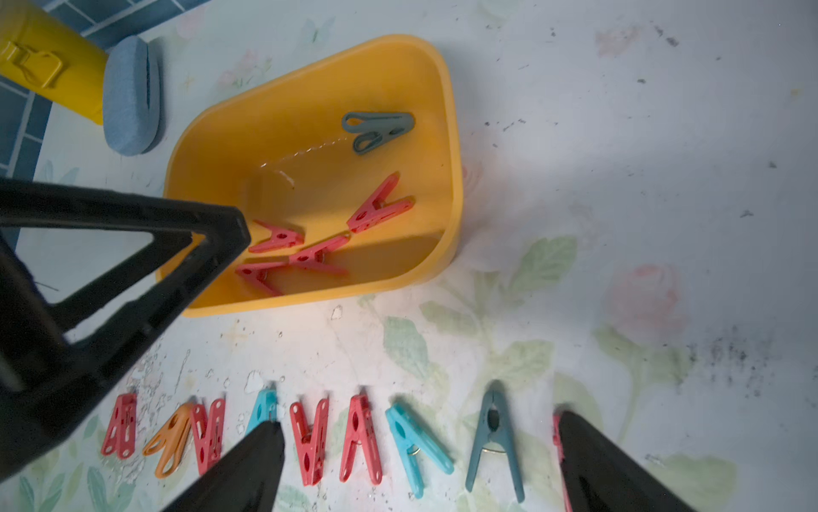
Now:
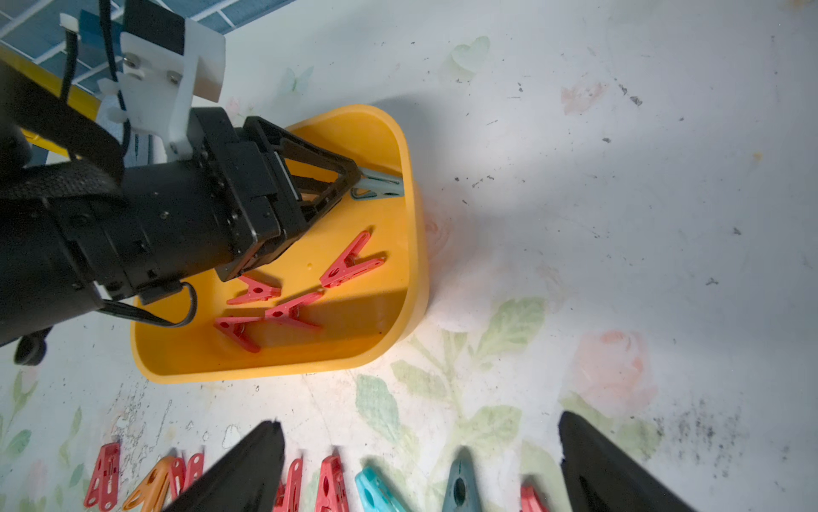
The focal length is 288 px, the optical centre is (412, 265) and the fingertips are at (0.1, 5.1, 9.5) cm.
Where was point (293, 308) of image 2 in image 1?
[318, 253]
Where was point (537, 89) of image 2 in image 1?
[570, 33]
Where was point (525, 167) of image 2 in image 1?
[557, 110]
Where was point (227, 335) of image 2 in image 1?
[249, 281]
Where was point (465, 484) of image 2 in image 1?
[498, 412]
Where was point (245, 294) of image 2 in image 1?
[268, 241]
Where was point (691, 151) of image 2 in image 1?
[727, 89]
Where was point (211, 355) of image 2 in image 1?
[232, 297]
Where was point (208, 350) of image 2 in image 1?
[228, 294]
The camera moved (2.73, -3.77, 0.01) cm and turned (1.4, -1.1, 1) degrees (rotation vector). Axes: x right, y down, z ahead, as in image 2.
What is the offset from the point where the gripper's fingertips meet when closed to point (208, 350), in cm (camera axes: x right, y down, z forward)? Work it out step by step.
Same point in image 1: (228, 294)
Lens distortion: small, but non-square pixels can throw off triangulation
Estimated depth ≈ 26.3 cm
Right of the camera ≈ -18.7 cm
Down from the camera ≈ 7.2 cm
Offset = (right, down, depth) − fingertips = (-18.7, 7.2, 26.3) − (0.1, 5.1, 9.5) = (-18.8, 2.1, 16.8) cm
Between the fingers? no
